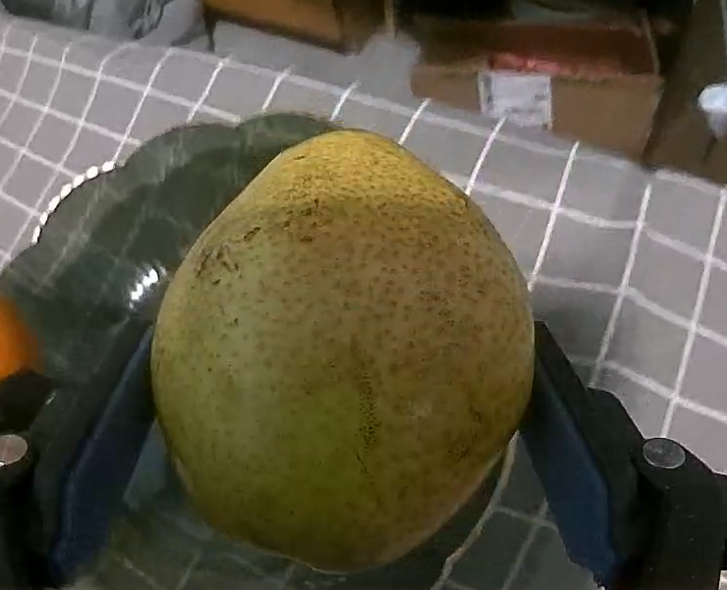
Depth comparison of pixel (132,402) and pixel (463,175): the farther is pixel (463,175).
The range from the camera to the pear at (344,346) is 7.9 cm.
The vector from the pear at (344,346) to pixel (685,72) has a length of 53.7 cm.
